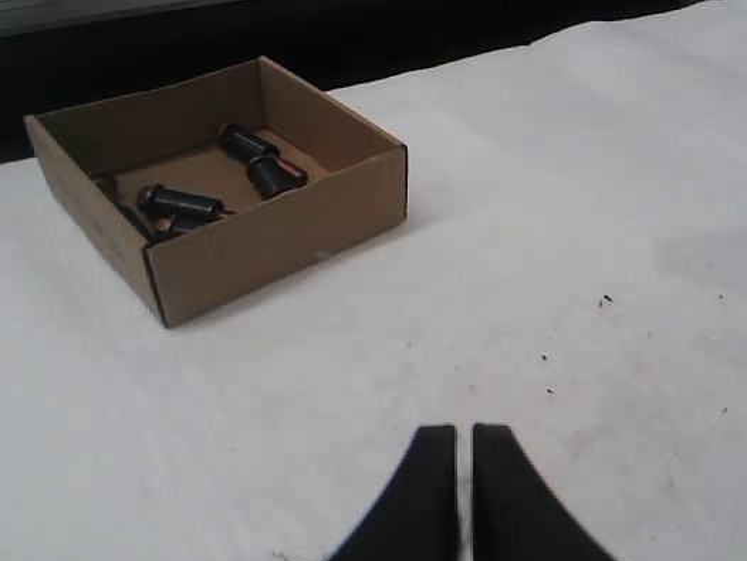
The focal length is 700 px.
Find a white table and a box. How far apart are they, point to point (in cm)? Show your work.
White table: pixel (680, 404), depth ~ 31.6 cm
Box: pixel (270, 239), depth ~ 34.5 cm
Difference in the image plane ~ 20.7 cm
Depth difference = 34.5 - 31.6 = 2.9 cm
Straight-line distance = sqrt(difference in the image plane**2 + depth difference**2) = sqrt(20.7**2 + 2.9**2) = 20.9 cm
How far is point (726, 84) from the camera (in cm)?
59.5
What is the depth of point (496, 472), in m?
0.097
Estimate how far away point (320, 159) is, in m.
0.446
